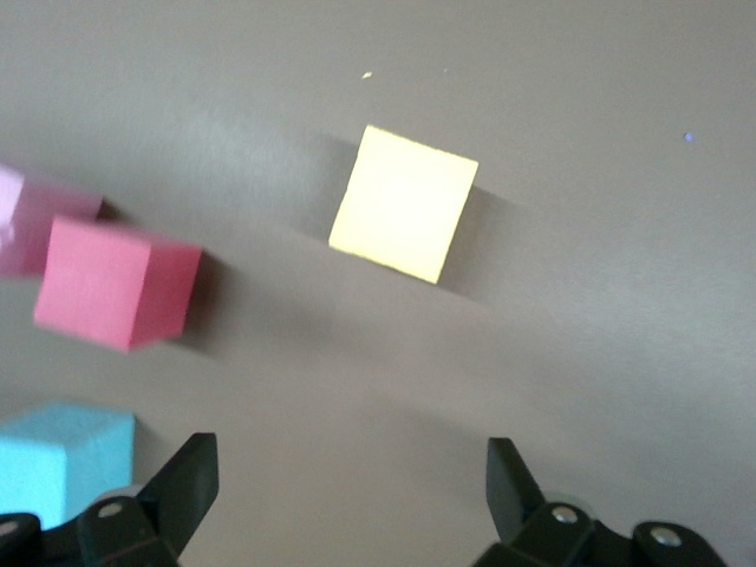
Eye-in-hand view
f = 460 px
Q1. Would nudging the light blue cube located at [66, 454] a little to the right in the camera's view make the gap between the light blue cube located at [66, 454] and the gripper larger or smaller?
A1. Smaller

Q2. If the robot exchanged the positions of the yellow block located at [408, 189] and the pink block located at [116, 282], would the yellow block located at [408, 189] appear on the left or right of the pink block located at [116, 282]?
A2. Left

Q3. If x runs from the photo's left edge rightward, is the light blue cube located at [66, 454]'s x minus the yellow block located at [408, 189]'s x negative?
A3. Yes

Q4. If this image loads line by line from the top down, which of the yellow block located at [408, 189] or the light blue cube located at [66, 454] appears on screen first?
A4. The yellow block

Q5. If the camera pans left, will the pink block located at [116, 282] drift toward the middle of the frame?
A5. Yes

